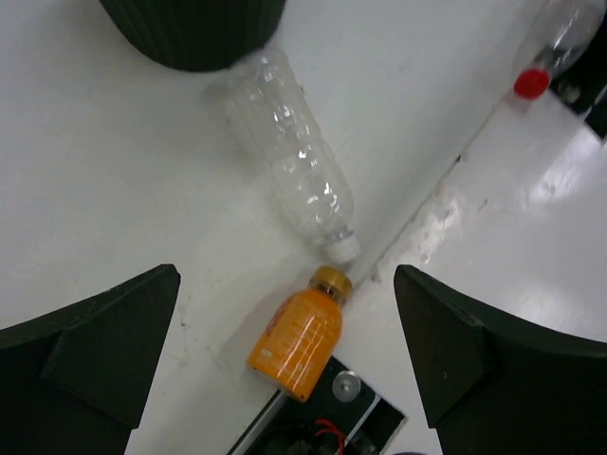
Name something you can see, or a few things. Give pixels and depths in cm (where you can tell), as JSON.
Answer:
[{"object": "orange bottle", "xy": [296, 343], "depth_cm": 30.9}, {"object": "clear bottle", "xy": [285, 155]}]

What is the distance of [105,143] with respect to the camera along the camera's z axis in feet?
1.180

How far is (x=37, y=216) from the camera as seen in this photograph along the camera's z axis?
0.344 meters

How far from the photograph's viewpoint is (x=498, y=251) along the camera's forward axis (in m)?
0.418

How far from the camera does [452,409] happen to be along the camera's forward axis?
9.5 centimetres

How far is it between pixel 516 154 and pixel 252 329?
36.0 cm

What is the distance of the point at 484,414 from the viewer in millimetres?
79

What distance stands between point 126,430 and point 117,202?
29.8 centimetres

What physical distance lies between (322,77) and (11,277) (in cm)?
36.3

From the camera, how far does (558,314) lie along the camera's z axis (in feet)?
1.389

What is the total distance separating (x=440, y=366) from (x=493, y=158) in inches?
15.36

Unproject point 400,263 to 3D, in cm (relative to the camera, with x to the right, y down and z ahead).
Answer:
(10.2, 3.2, 39.8)

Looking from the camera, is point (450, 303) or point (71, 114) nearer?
point (450, 303)

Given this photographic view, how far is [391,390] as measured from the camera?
0.385m

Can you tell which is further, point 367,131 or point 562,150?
point 562,150

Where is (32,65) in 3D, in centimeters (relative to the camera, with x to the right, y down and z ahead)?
(-26.3, -16.1, 35.4)

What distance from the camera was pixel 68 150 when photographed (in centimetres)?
35.3

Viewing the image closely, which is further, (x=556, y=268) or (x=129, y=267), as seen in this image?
(x=556, y=268)
